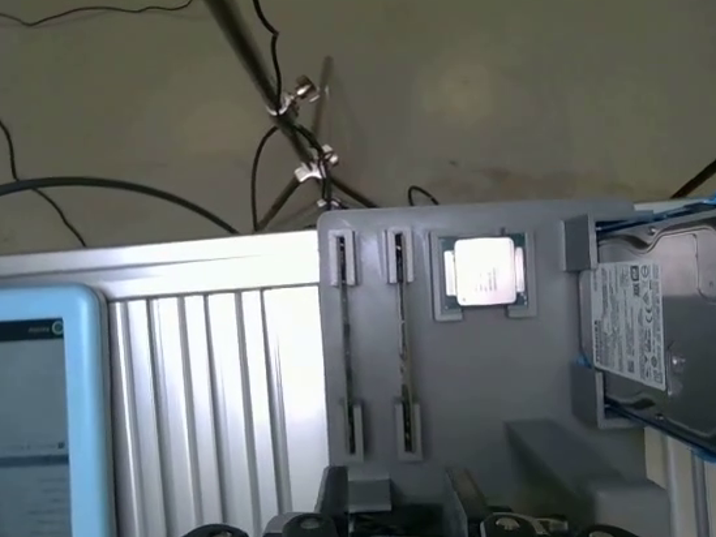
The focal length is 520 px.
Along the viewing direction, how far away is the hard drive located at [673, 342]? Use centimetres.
22.8 centimetres
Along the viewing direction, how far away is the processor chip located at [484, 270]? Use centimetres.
32.2 centimetres
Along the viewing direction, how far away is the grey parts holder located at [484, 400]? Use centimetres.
33.1 centimetres
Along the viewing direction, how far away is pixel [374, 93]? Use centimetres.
119.6 centimetres
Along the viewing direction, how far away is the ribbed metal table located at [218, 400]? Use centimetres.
34.4 centimetres
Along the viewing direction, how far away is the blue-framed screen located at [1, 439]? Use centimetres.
31.4 centimetres
